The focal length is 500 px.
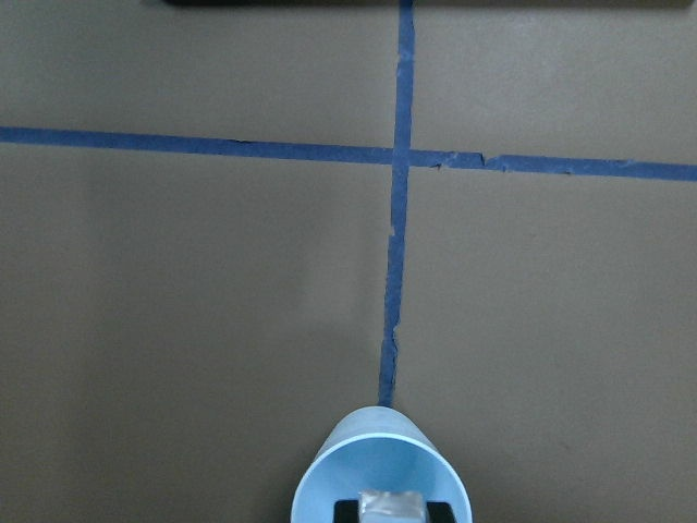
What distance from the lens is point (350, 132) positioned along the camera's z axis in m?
0.30

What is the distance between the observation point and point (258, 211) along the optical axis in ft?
0.99

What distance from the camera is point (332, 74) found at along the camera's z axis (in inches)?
11.91

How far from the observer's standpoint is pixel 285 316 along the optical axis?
30.0 cm

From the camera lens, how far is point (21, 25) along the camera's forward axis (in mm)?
308

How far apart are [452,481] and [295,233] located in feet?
0.52

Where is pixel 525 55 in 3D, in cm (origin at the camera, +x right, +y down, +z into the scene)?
(10.5, -12.2, 30.0)

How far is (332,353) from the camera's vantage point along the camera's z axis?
299 millimetres

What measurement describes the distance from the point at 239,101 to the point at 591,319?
24.7 centimetres

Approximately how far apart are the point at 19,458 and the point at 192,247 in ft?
0.54

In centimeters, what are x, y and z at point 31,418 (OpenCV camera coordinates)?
(-19.2, 9.6, 30.2)

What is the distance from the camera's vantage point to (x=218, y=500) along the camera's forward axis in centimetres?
29.9

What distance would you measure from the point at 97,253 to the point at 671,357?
34.6cm

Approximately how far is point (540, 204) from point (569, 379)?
10.5cm

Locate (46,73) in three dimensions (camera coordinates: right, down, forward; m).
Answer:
(-0.185, -0.114, 0.306)

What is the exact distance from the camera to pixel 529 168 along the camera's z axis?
29.9 centimetres

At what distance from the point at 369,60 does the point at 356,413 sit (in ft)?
0.68

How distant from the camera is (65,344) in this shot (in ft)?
0.99
